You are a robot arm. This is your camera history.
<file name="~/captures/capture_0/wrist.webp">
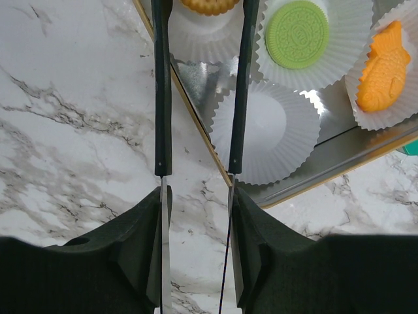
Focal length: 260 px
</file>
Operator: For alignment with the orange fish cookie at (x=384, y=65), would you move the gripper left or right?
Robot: right
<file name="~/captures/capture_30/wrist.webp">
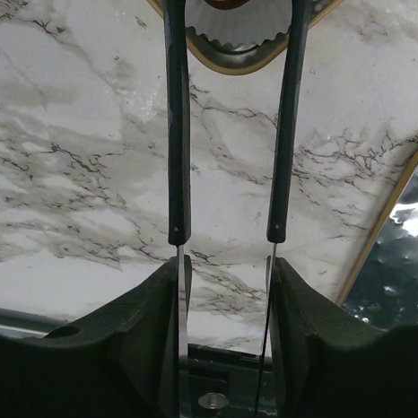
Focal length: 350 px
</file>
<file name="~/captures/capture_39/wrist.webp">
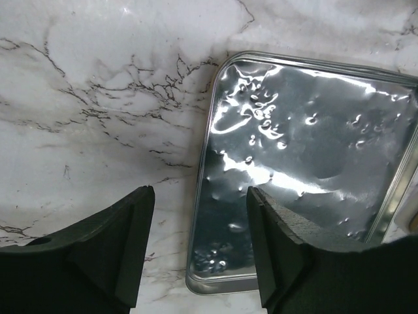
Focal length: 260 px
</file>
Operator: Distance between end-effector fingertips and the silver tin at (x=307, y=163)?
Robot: 0.092 m
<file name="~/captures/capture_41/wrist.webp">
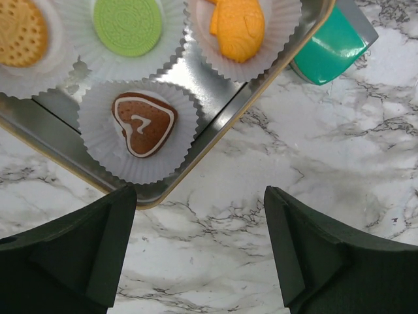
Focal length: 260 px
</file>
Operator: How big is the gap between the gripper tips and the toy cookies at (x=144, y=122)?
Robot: 0.076 m
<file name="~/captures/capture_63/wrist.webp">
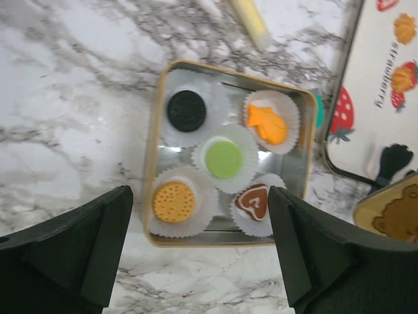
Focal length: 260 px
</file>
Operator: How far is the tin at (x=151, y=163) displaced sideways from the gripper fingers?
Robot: 0.050 m to the left
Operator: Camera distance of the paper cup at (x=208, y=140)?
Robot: 0.310 m
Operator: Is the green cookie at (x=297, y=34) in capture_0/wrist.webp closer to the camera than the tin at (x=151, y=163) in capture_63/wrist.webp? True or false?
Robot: true
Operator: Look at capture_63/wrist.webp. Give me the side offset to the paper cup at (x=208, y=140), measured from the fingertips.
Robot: 0.004 m to the right
